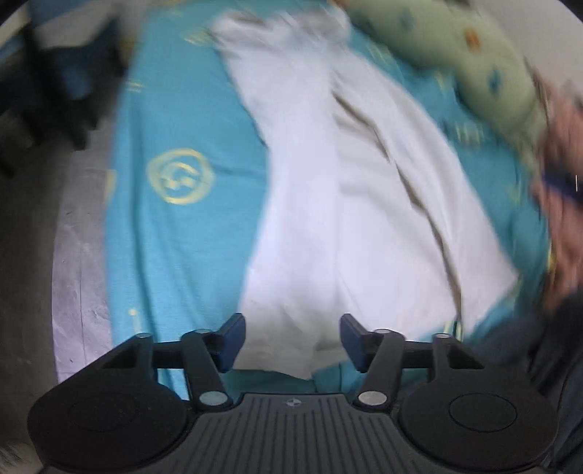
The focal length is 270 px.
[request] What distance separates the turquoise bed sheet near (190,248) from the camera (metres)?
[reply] 0.261 m
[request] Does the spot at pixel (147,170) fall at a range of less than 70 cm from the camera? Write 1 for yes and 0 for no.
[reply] 1
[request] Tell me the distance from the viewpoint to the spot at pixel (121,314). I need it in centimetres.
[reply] 22.7 cm
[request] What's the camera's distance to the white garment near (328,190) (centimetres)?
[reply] 29.7 cm
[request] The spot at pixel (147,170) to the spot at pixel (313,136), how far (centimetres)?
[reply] 20.6 cm
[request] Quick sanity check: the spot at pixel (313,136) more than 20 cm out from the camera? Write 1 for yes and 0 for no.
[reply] 1
